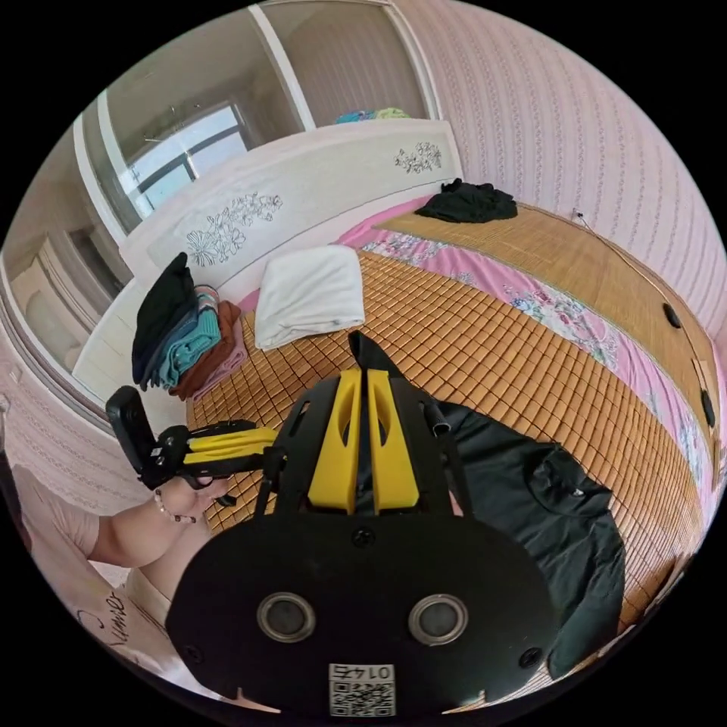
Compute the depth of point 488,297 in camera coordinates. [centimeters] about 50.0 centimeters
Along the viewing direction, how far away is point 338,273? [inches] about 20.4 inches
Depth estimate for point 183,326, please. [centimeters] about 38.7 centimeters
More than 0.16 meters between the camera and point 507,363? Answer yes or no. yes
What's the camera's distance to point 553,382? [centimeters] about 33.8 centimeters
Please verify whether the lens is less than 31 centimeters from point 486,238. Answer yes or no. no
